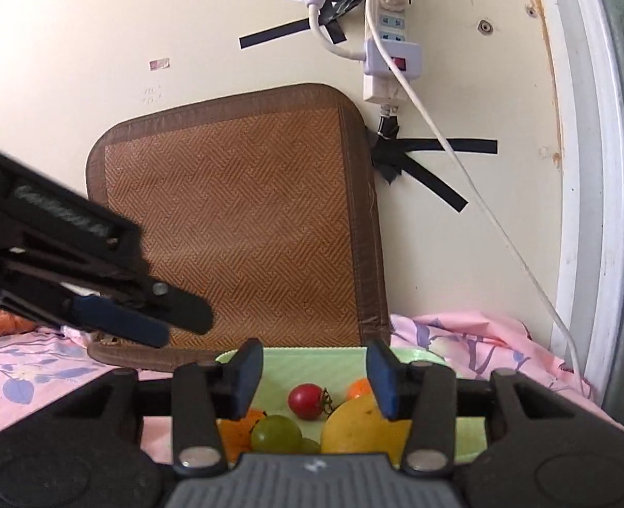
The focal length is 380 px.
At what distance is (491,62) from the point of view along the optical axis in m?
0.436

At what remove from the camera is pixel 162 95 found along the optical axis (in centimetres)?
47.2

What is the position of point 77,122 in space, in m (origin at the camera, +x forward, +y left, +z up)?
(0.484, 0.356, 0.199)

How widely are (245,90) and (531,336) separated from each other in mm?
503

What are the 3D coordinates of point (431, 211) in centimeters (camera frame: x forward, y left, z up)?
(46.1, -14.7, 5.3)

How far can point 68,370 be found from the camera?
1.152 feet

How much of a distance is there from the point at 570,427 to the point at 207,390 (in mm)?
78

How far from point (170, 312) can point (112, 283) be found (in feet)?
0.093

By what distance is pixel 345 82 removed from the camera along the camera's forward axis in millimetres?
452

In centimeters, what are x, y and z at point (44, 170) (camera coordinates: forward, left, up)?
(49.5, 42.4, 13.3)

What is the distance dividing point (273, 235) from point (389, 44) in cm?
25.9

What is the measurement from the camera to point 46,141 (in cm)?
49.0

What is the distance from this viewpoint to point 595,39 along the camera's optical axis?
0.321 m

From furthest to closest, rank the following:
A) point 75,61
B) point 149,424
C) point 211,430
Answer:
1. point 75,61
2. point 149,424
3. point 211,430

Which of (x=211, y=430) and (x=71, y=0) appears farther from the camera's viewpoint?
(x=71, y=0)

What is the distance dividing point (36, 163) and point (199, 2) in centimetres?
35.8

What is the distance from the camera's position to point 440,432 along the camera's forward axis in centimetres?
6.4

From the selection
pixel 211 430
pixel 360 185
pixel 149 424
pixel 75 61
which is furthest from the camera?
pixel 75 61

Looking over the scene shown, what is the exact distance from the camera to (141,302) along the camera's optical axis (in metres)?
0.137

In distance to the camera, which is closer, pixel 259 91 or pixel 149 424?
pixel 149 424

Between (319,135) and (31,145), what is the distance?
0.473 metres

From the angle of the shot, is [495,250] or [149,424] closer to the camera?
[149,424]

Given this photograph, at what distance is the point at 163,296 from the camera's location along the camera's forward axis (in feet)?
0.462
